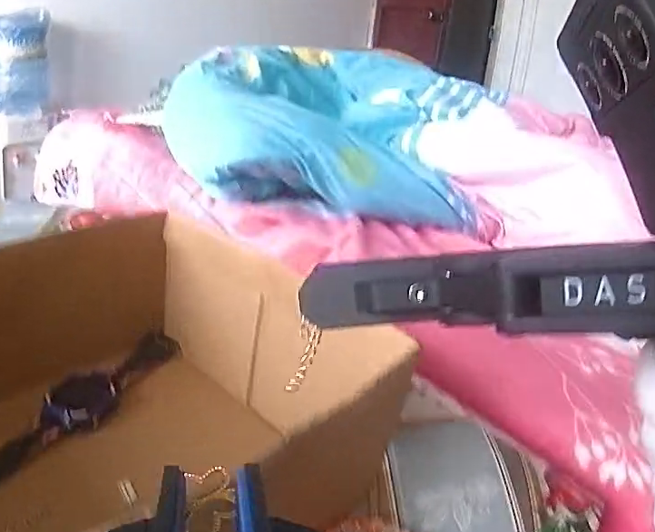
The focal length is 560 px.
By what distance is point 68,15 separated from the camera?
193.2cm

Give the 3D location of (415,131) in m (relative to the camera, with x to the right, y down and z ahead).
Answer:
(0.128, -0.189, 0.764)

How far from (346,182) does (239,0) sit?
2.241m

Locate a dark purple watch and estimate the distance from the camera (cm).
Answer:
[77, 403], 32.4 cm

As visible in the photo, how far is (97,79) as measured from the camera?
2.144m

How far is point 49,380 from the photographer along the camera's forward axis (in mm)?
356

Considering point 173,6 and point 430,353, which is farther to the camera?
point 173,6

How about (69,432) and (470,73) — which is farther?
(470,73)

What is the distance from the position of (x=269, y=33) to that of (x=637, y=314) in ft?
9.427

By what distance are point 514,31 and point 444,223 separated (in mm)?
2437

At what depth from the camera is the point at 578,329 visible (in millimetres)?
113

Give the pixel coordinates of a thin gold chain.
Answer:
[304, 362]

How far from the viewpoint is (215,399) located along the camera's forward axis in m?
0.380

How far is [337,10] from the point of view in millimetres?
2966

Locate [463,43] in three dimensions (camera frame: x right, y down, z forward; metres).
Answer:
(0.763, -1.191, 2.773)

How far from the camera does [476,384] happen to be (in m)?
0.434

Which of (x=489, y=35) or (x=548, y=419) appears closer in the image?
(x=548, y=419)

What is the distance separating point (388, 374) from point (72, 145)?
81.6 centimetres

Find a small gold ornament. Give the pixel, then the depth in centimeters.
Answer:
[209, 509], 17.9 centimeters

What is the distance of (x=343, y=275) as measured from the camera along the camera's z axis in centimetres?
17.1
